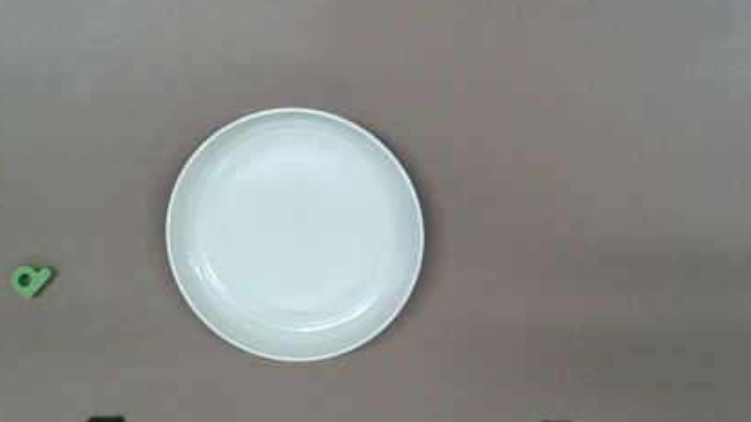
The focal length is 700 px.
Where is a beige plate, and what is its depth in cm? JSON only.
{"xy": [294, 234], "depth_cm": 56.0}
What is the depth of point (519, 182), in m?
0.553
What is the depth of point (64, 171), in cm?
56.3
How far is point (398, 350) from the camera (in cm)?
57.5
